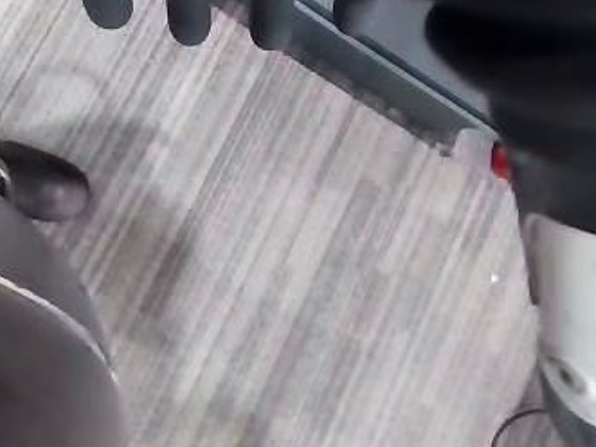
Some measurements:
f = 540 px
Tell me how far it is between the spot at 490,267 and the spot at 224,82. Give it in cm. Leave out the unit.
43.1
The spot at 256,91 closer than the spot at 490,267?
yes
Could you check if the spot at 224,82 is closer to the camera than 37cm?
no
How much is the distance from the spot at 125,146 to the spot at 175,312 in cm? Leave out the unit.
19.1
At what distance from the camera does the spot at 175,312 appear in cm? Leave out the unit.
60.9
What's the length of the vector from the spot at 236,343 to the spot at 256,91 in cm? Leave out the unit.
29.1
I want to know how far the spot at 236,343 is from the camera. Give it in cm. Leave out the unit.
63.8
